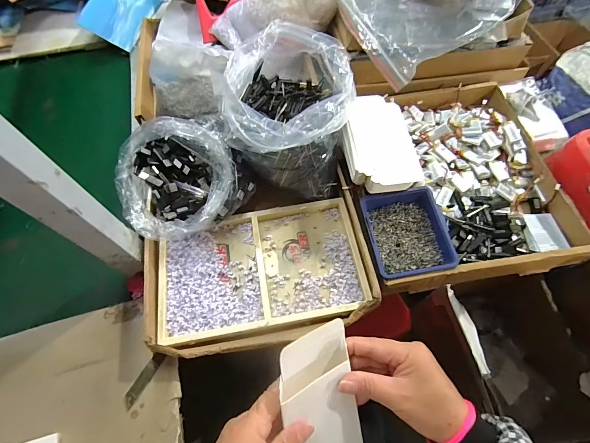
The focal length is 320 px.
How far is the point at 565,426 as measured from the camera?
0.858 m

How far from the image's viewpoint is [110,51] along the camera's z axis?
0.828 meters

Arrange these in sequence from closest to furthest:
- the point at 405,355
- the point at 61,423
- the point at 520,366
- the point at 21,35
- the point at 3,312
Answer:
the point at 405,355 < the point at 61,423 < the point at 3,312 < the point at 21,35 < the point at 520,366

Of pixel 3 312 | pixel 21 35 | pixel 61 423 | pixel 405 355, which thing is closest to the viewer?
pixel 405 355

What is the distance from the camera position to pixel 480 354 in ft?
2.728

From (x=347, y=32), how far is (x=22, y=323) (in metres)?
0.780

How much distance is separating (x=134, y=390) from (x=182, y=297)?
14.5cm

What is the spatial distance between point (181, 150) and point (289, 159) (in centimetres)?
22.0

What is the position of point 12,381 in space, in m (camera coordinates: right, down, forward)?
(-0.424, 0.239, 0.494)

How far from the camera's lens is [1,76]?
78.2 centimetres

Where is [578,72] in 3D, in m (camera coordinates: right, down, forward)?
(0.960, -0.505, 1.073)

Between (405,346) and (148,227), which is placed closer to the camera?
(405,346)

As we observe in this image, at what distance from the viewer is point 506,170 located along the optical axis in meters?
0.581

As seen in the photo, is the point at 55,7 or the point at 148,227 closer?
the point at 148,227

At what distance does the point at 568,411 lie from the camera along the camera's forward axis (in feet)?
2.795

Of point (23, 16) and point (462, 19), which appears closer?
point (462, 19)

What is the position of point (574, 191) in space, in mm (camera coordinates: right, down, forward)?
(481, -52, 551)

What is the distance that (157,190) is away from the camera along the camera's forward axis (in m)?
0.564

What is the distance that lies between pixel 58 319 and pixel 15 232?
0.197 m

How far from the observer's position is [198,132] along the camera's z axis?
0.510 meters

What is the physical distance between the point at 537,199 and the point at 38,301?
0.904 m

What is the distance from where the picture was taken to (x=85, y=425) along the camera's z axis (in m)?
0.465

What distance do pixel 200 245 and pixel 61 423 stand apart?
31.2cm
